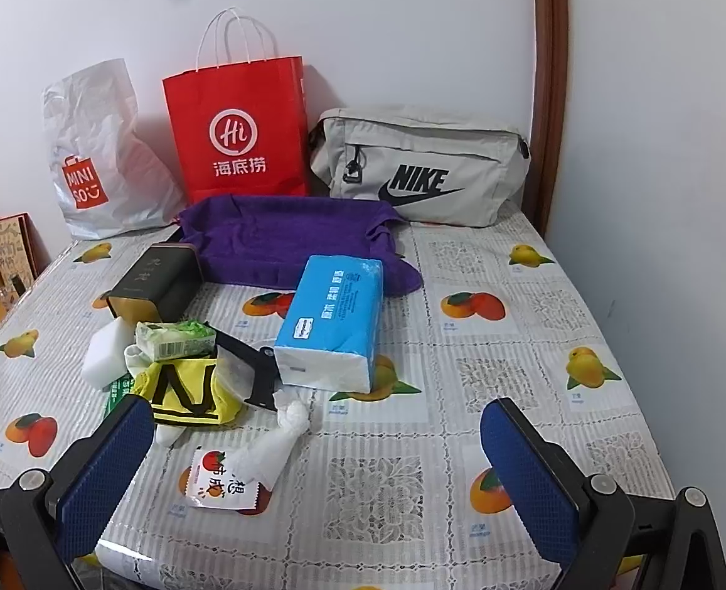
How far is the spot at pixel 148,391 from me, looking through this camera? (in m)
0.313 metres.
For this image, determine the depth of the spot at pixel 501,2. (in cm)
57.3 centimetres.
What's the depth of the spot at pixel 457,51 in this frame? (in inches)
25.1 inches.
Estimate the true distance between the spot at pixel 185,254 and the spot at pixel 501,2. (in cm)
75.0 centimetres.
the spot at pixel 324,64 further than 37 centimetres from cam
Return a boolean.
True
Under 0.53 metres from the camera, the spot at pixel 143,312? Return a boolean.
True
